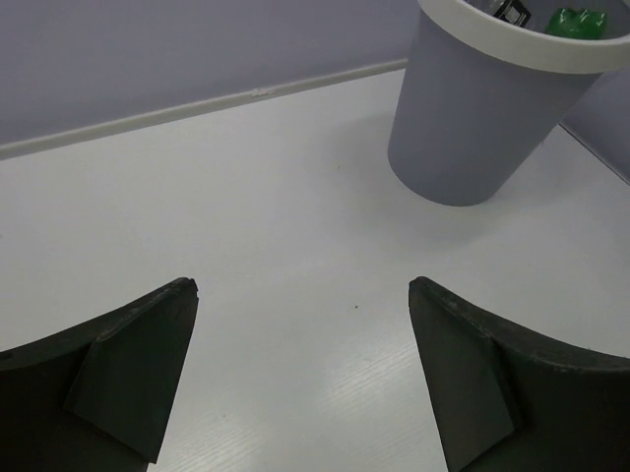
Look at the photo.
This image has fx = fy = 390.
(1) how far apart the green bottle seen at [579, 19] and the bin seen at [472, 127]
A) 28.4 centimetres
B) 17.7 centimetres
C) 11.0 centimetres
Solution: B
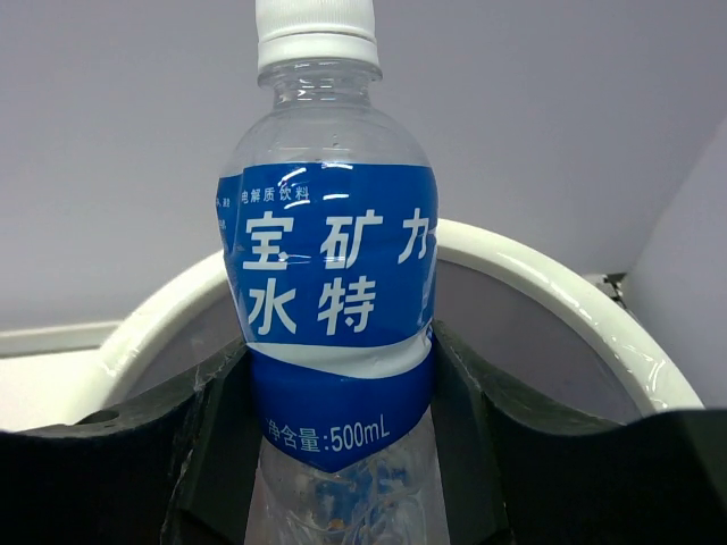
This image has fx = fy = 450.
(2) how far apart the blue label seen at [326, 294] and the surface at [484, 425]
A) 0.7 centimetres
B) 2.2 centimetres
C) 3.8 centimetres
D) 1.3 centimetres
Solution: C
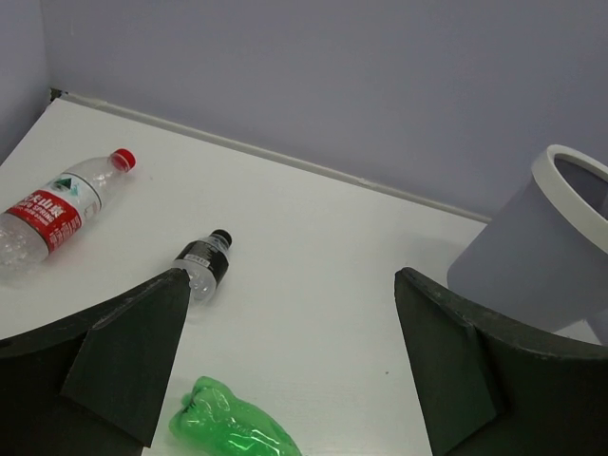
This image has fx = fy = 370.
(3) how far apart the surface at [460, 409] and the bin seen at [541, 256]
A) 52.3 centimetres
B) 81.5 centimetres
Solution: A
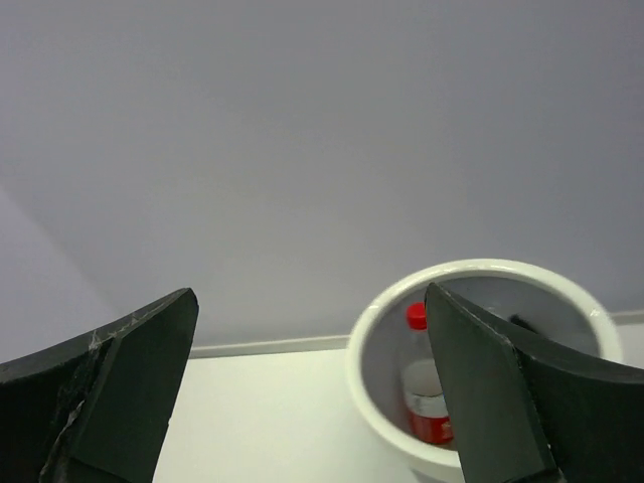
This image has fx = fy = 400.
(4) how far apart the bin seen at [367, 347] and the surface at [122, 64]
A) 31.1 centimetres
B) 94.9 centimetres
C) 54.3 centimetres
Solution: C
